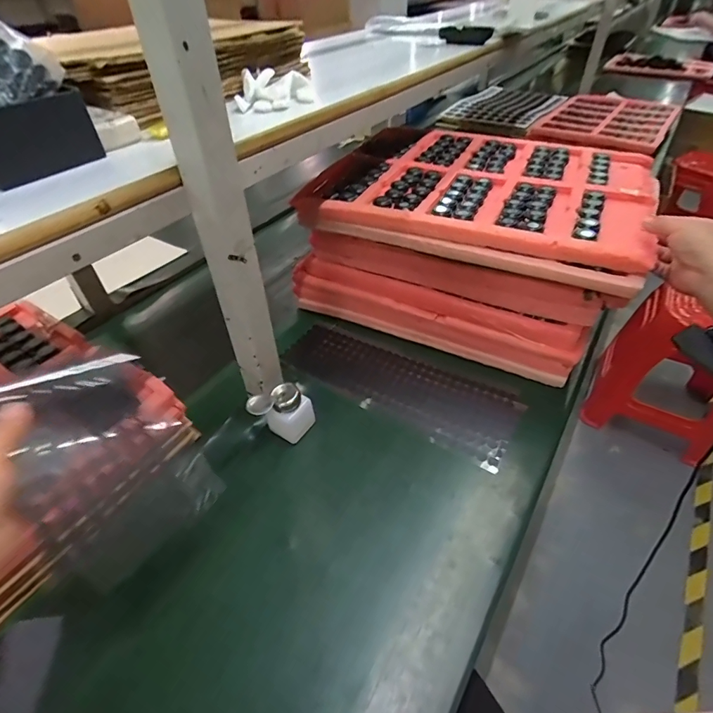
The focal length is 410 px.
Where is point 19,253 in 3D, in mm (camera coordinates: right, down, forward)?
(-258, -79, 313)

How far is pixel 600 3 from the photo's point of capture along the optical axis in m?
1.713

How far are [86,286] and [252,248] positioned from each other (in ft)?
1.677

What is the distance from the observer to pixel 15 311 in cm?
65.4

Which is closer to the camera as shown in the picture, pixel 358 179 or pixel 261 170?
pixel 261 170

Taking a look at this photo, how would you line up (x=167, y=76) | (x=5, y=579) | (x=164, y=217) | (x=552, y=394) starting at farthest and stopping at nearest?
1. (x=552, y=394)
2. (x=164, y=217)
3. (x=167, y=76)
4. (x=5, y=579)

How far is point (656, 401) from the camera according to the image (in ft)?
4.829

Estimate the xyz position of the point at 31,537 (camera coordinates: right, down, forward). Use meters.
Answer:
(-0.236, 0.132, 0.297)

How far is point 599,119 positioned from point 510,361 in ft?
4.244

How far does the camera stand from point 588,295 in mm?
511

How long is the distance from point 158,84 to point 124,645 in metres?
0.537

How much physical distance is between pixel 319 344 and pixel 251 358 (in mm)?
213

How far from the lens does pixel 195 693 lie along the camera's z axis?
0.422 m

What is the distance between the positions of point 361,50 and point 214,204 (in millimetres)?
1068

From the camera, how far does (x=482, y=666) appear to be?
938mm

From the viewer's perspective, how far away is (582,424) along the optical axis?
4.853ft

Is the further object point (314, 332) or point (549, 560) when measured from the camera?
point (549, 560)

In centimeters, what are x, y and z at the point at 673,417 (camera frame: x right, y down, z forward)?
(96.1, 18.5, 123.7)

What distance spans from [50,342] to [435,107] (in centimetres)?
227.2

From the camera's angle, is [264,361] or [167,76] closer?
[167,76]

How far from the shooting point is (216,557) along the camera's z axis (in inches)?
20.07

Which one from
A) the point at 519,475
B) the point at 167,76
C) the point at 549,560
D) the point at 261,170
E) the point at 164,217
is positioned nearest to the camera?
the point at 167,76

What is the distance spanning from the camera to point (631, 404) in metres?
1.323
